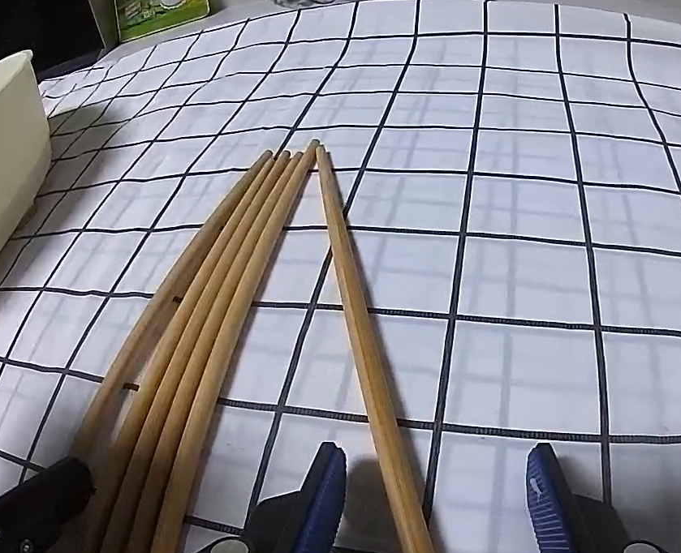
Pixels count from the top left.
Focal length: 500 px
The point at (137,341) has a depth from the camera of seventeen centimetres.
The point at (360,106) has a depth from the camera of twenty-seven centimetres.
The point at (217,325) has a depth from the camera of seventeen centimetres.
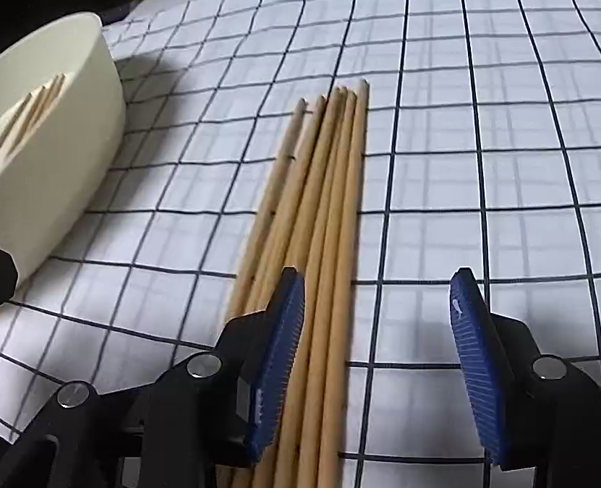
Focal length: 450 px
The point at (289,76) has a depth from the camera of thirty-one centimetres.
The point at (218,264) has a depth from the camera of twenty-three centimetres.
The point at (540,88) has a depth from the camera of twenty-three centimetres.
